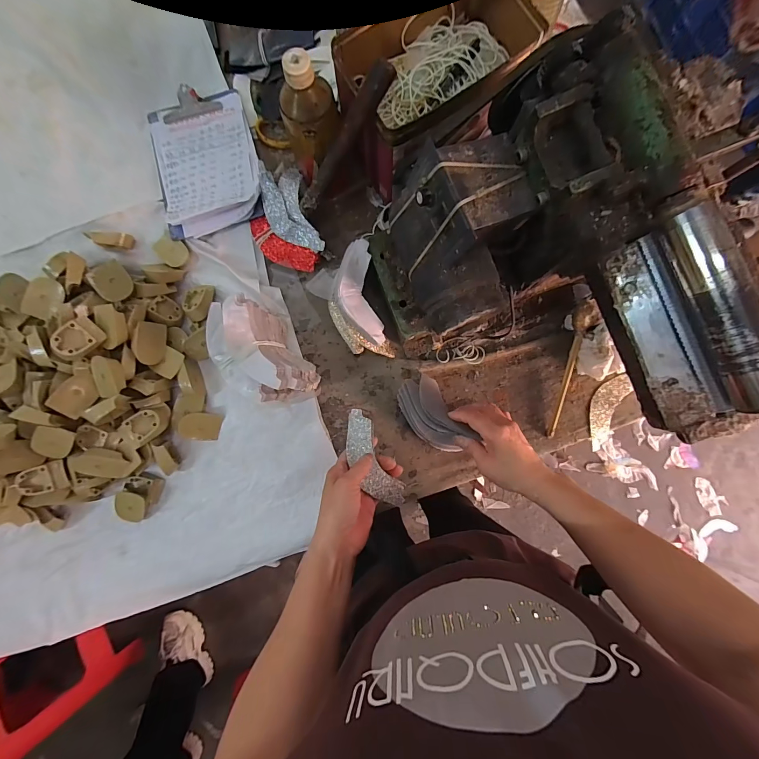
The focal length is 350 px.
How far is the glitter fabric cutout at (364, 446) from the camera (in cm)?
42.7
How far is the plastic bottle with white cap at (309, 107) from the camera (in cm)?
44.5
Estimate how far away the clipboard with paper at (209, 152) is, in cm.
52.1
